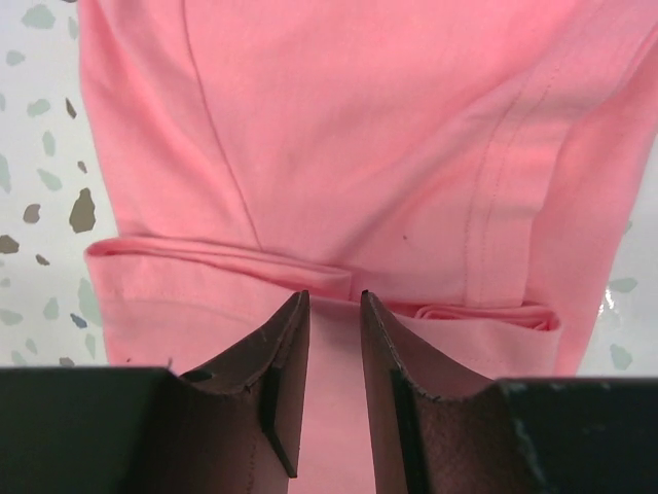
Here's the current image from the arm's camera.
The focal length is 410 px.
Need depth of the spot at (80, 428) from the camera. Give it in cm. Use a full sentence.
The depth of the spot at (80, 428) is 3.1 cm.
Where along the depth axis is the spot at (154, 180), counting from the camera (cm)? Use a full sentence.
The camera is separated from the spot at (154, 180) by 18.3 cm.
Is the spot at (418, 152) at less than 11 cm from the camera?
No.
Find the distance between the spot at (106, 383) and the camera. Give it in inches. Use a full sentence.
The spot at (106, 383) sits 1.3 in from the camera.
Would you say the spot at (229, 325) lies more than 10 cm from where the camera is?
Yes.
